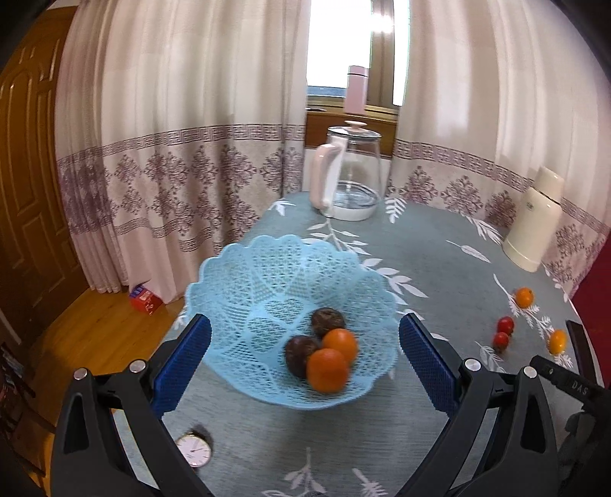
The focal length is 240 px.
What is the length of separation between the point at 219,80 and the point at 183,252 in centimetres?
62.5

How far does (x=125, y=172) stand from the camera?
0.816m

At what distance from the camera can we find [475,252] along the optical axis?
0.411 meters

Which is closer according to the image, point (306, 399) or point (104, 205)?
point (306, 399)

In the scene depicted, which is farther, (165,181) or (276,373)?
(165,181)

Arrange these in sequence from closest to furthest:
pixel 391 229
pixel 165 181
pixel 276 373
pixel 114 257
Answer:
1. pixel 276 373
2. pixel 391 229
3. pixel 165 181
4. pixel 114 257

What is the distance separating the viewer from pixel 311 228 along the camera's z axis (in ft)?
1.462

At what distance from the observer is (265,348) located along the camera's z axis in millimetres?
227

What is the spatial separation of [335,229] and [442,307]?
244mm

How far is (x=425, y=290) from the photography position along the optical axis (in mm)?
320

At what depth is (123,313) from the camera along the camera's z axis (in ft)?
3.404

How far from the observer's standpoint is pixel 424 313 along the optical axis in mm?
282

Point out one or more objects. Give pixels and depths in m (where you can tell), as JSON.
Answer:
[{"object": "cream thermos", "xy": [534, 221]}, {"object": "tomatoes", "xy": [504, 324]}, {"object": "wristwatch", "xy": [193, 451]}, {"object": "light blue lattice basket", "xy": [267, 267], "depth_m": 0.296}, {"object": "glass kettle", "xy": [349, 175]}]

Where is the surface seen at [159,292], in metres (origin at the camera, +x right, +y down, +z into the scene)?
(-0.794, 0.229, 1.105)

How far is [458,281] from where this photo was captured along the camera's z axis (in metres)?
0.334

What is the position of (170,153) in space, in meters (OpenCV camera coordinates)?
(-0.435, -0.318, 0.631)

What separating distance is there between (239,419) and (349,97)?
754mm

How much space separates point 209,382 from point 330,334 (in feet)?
0.422
